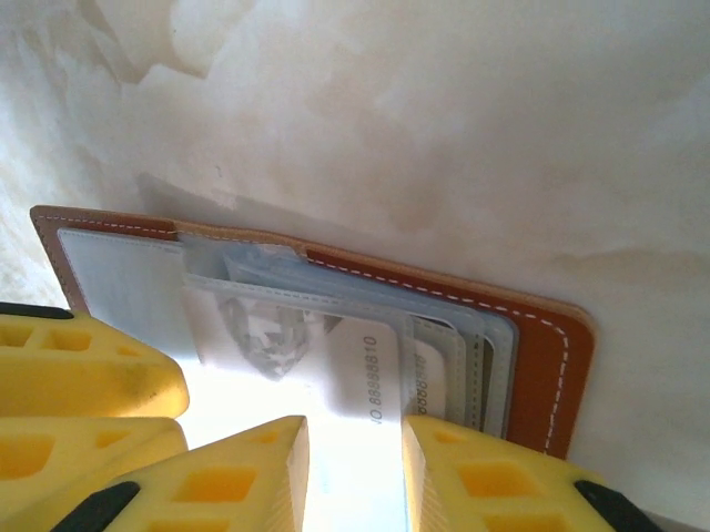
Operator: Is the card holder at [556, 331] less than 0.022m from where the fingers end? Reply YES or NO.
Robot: NO.
